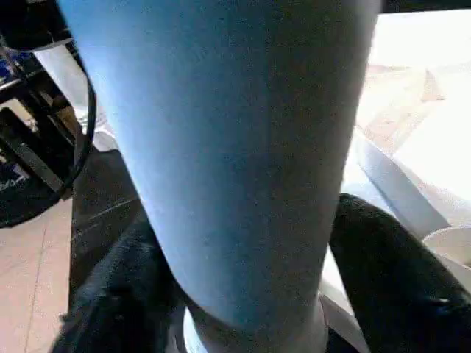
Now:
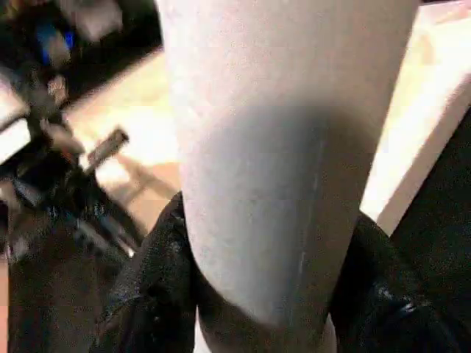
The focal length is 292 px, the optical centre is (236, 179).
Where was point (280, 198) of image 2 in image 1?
moved
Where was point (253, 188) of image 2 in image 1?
moved
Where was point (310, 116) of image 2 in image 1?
moved
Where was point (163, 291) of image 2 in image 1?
on the gripper
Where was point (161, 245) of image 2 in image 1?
on the gripper
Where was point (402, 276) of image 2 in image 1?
on the gripper
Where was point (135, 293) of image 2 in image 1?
on the gripper
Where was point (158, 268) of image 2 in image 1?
on the gripper
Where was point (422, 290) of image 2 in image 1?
on the gripper
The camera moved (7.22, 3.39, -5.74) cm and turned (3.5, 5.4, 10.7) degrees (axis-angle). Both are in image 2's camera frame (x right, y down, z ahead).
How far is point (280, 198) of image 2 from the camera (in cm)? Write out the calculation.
In image 1: it moved, so can't triangulate
Depth by eye ≈ 5.1 cm
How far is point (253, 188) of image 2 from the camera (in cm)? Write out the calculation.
In image 1: it moved, so can't triangulate
Depth by eye ≈ 5.1 cm
